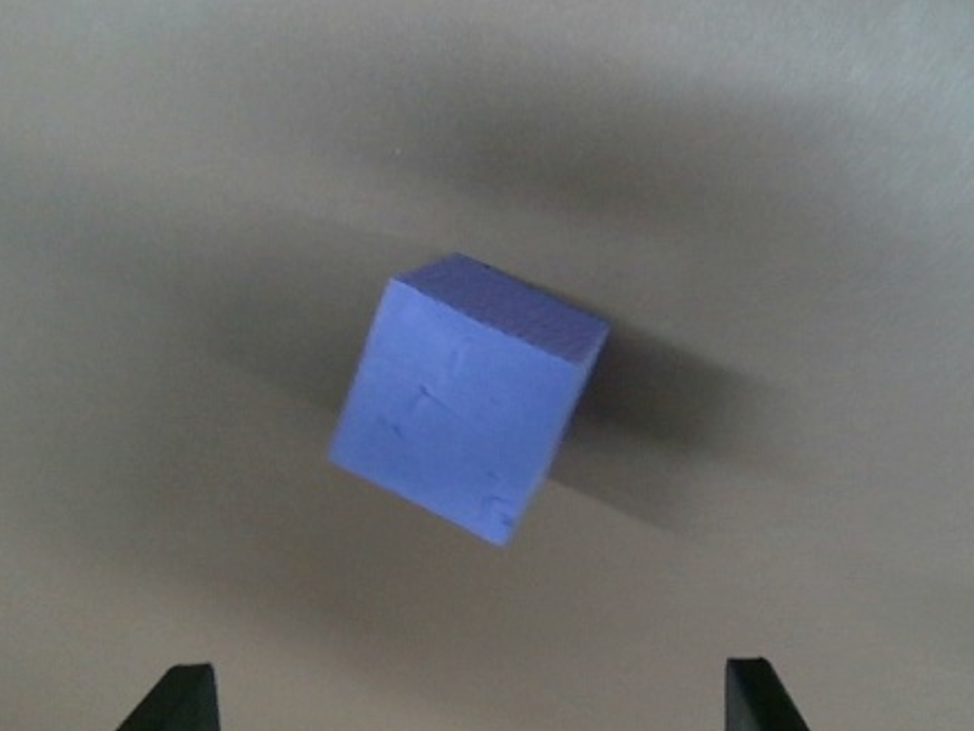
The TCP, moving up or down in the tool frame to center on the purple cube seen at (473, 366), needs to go 0.05 m up.
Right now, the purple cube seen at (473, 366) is 0.10 m from the gripper tips.
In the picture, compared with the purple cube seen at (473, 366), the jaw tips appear lower.
